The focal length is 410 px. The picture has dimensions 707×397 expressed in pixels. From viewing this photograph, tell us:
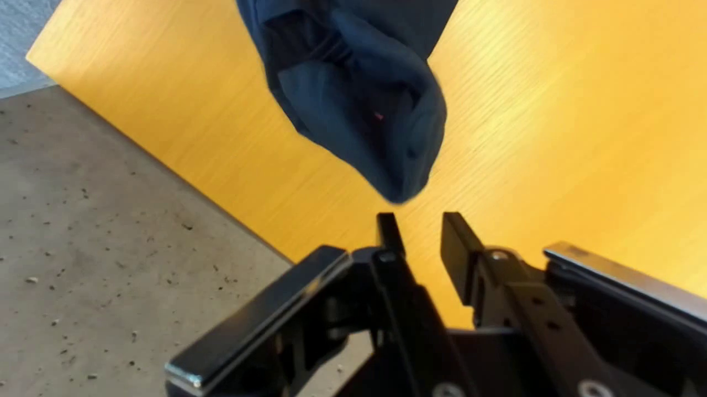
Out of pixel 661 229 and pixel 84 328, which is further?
pixel 661 229

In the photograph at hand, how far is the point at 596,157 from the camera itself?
1.432ft

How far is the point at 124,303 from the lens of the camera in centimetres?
28.2

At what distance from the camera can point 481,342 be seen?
9.1cm

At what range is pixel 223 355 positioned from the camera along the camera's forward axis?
0.09 meters

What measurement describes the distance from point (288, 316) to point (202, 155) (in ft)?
1.17

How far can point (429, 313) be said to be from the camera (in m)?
0.09

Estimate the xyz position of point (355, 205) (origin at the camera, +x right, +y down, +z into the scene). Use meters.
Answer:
(0.003, 0.008, 0.450)

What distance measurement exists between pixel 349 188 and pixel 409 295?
0.34 m

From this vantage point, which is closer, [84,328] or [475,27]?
[84,328]

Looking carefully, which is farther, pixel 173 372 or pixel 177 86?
pixel 177 86

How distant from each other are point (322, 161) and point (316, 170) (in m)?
0.01

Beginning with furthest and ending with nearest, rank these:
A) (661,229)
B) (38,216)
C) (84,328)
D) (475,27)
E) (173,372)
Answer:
(661,229) > (475,27) > (38,216) > (84,328) > (173,372)

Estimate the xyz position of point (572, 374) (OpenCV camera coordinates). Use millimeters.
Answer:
(40, 32, 74)

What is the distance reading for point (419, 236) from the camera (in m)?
0.47

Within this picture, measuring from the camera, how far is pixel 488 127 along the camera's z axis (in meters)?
0.42

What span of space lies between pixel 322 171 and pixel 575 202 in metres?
0.29

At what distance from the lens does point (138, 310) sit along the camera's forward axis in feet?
0.94

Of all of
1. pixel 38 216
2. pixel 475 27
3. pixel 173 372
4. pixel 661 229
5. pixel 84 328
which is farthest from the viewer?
pixel 661 229

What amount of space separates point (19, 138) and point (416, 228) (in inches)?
14.72

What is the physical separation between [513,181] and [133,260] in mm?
376

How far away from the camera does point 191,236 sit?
38.7 cm

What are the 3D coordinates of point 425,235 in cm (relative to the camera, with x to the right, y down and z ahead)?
(8.4, 4.3, 47.0)
